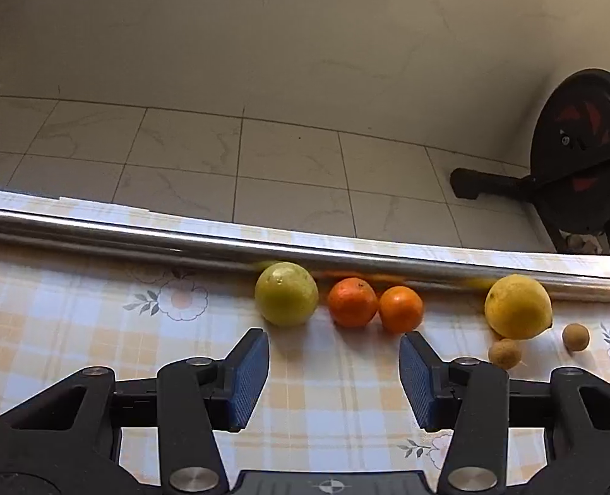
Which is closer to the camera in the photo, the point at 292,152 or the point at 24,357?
the point at 24,357

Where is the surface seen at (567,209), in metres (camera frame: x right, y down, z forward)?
(0.698, -0.097, 1.118)

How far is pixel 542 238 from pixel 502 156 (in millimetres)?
328

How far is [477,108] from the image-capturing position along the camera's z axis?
129.9 cm

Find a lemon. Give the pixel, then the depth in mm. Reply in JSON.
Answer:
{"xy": [519, 307], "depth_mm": 342}

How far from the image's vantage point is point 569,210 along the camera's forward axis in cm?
110.6

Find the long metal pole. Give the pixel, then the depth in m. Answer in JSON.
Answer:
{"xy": [240, 247], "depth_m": 0.350}

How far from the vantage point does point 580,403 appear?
73 millimetres

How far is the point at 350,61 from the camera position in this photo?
118.1 centimetres

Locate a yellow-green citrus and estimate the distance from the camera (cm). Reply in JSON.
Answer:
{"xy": [286, 293], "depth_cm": 32.2}

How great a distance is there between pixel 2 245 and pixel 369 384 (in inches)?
12.03

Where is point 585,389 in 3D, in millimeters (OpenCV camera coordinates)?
(55, 29, 78)

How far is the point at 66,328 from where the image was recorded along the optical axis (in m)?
0.297

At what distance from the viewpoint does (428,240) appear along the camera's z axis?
3.802ft

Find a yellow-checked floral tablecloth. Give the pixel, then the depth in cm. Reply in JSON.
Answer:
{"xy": [26, 369], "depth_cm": 26.7}

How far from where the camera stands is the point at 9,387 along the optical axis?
255 mm

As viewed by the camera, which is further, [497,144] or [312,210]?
[497,144]

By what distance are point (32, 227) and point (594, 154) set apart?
3.779ft

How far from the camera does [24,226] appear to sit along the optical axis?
0.322 meters

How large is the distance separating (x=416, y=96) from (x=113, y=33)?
0.866 m

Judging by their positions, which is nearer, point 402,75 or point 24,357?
point 24,357
